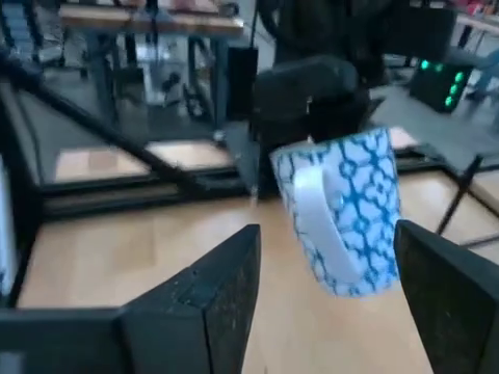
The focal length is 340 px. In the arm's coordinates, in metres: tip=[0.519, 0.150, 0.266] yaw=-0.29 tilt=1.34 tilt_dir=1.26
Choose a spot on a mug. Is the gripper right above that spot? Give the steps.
Mug: pixel (341, 212)
Spot straight below the gripper: below the picture
Gap right in the picture ~ 0.022 m
Gap up in the picture ~ 0.071 m
Picture right, in the arm's axes = (cos(yaw), sin(yaw)) = (cos(-0.29), sin(-0.29)) = (0.958, -0.286)
Picture up, in the arm's axes = (-sin(yaw), cos(yaw)) = (0.286, 0.958)
Move = gap right * picture right + gap up * picture up = 0.022 * (0.958, -0.286) + 0.071 * (0.286, 0.958) = (0.041, 0.062) m
Goal = tip + move = (0.519, 0.150) + (0.041, 0.062) = (0.560, 0.212) m
Length of the move = sqrt(0.041**2 + 0.062**2) = 0.074 m
Lined up (within 0.02 m)? 0.074 >= 0.02, so no
